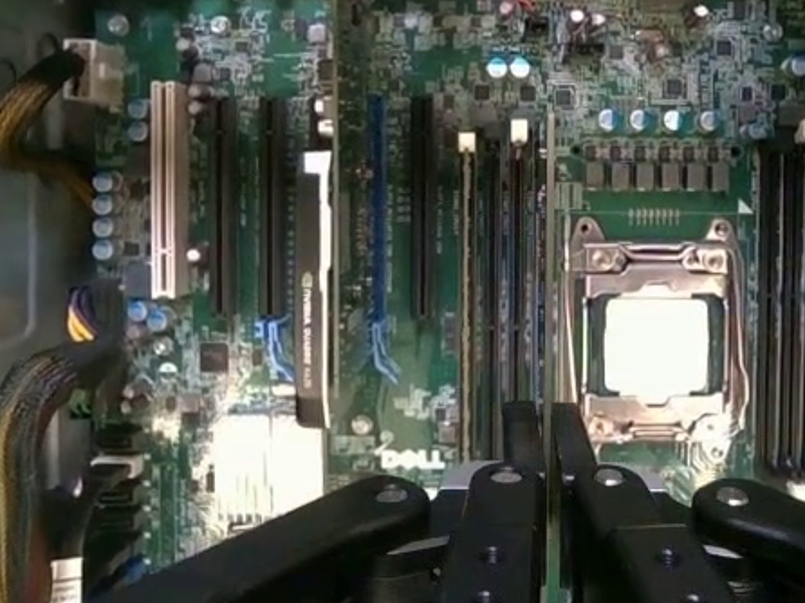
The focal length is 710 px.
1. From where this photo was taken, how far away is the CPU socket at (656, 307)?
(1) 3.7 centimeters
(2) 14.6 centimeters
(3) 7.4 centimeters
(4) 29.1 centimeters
(4) 29.1 centimeters
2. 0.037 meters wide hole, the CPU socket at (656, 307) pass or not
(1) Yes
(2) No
(2) No
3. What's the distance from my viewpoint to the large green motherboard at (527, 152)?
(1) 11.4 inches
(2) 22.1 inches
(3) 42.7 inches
(1) 11.4 inches
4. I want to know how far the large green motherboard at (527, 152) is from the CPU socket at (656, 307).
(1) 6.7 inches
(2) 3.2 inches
(2) 3.2 inches
